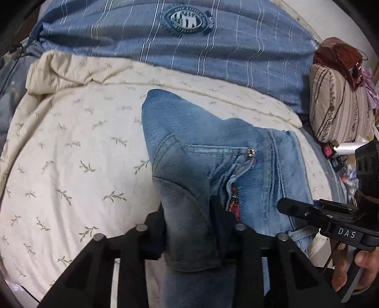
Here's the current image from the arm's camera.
the folded light-blue jeans at (x=213, y=151) depth (from camera) (centimeters):
13
the blue plaid cover at (x=213, y=42) distance from lens (centimeters):
29
the cream leaf-print quilt at (x=70, y=166) distance to camera (centimeters):
14
camera depth of the spot at pixel (x=108, y=77) (centimeters):
26
distance from camera to the spot at pixel (x=244, y=160) (centimeters):
14
viewer distance to the spot at pixel (x=104, y=196) (centimeters):
14
farther target (the spot at pixel (x=270, y=224), the spot at pixel (x=163, y=75)):
spot at pixel (x=163, y=75)
